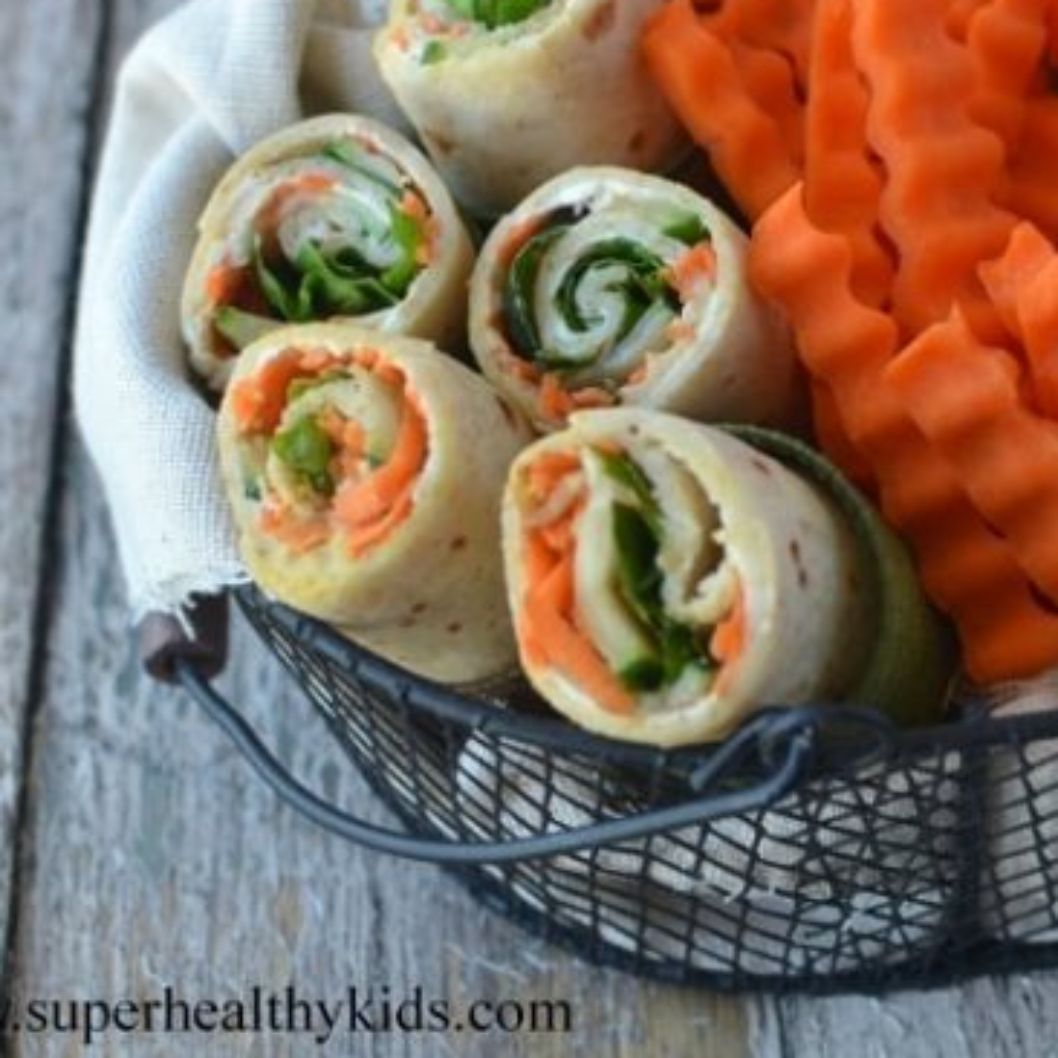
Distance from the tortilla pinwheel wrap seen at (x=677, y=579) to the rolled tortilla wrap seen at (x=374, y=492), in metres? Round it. 0.04
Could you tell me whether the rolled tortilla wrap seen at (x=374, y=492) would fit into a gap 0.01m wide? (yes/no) No
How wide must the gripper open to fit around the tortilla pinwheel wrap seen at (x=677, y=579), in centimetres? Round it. 3
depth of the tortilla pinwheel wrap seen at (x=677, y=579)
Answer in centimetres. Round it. 38
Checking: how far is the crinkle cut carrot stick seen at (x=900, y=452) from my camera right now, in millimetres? 421
